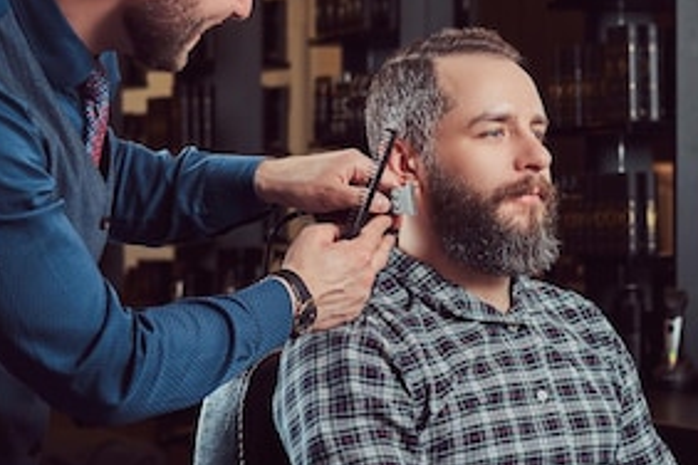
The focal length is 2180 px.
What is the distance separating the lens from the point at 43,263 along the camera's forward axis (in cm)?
196

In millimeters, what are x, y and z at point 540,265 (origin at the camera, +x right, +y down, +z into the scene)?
(261, 46, 2966)

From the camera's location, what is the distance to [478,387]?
9.16 ft

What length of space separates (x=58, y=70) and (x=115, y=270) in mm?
6753

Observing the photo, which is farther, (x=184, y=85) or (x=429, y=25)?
(x=184, y=85)

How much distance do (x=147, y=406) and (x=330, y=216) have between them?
1.94 feet

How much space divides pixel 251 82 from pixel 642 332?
3.21 m

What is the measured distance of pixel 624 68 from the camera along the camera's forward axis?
5.57 m

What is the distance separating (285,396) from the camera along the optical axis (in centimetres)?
271

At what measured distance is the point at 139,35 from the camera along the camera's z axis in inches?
85.2

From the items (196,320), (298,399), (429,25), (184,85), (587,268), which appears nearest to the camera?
(196,320)

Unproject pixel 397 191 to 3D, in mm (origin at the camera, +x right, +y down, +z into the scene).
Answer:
(53, -45, 2402)

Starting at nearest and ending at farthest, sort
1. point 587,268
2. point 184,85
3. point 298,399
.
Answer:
point 298,399
point 587,268
point 184,85

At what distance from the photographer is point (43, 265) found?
6.41ft

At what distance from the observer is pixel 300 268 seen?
2.18m

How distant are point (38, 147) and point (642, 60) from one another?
3703 millimetres

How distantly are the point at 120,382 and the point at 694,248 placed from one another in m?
3.68

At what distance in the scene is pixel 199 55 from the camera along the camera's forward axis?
8.68 metres

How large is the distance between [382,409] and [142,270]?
6.80m

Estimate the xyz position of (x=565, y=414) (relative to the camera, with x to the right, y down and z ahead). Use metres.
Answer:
(0.28, 0.24, 2.83)

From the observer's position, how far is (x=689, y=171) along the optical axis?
5513 mm

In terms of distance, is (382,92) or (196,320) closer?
(196,320)

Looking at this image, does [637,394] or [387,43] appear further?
[387,43]
